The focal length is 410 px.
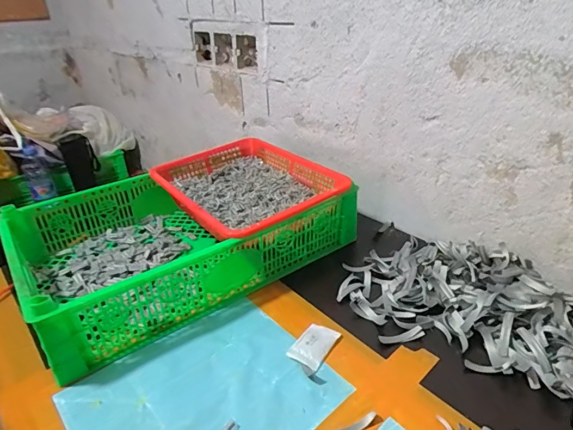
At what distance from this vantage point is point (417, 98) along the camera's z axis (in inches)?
23.96

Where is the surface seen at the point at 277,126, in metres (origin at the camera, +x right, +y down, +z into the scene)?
(-0.020, -0.194, 0.885)

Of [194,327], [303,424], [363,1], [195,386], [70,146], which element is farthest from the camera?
[70,146]

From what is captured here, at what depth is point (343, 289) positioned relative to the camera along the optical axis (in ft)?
1.852

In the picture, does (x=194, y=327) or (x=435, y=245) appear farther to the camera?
(x=435, y=245)

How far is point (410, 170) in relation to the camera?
0.666 metres

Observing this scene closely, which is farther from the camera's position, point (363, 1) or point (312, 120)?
point (312, 120)

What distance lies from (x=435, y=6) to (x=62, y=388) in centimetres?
65.1

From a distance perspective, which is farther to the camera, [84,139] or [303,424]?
[84,139]

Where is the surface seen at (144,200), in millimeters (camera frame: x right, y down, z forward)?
(-250, -25, 714)

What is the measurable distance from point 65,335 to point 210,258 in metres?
0.179

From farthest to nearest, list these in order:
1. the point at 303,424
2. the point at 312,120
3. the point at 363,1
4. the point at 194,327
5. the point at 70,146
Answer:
1. the point at 70,146
2. the point at 312,120
3. the point at 363,1
4. the point at 194,327
5. the point at 303,424

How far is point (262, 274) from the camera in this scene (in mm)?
590

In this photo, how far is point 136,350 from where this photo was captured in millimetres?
490

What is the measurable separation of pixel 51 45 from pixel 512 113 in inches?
66.25

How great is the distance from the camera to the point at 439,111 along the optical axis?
1.940ft

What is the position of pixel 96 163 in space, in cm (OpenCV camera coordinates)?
(-63.5, -17.2, 135.8)

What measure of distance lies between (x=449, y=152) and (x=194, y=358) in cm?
45.5

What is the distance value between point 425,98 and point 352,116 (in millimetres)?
147

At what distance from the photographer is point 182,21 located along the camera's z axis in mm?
999

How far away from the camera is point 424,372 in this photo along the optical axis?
0.451 metres

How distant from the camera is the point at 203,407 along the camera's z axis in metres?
0.419

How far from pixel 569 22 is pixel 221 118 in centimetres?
76.3
